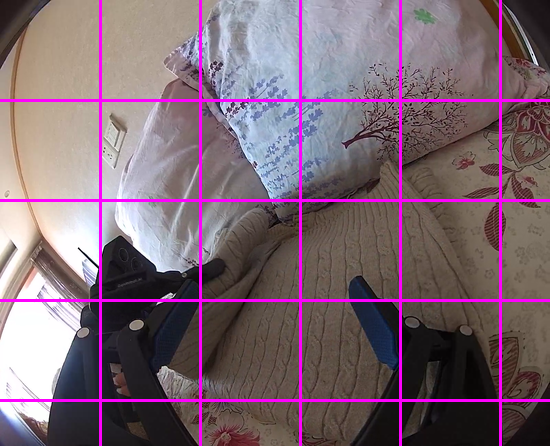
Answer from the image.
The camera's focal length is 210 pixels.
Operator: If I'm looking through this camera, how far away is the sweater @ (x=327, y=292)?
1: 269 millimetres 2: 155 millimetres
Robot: 2
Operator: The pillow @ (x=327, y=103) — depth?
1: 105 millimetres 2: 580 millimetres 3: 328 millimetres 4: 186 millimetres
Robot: 4
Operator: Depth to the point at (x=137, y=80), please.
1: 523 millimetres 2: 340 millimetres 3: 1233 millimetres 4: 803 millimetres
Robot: 2
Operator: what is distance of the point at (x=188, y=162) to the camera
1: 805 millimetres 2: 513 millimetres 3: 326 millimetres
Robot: 3
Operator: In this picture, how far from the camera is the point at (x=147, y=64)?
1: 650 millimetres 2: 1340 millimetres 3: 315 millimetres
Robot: 3
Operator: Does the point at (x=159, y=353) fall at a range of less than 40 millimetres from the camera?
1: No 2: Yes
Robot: 1
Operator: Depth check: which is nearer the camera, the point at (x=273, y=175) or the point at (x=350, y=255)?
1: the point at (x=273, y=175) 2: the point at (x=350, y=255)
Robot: 2
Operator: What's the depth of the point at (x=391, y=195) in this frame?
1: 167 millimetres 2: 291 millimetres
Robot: 1
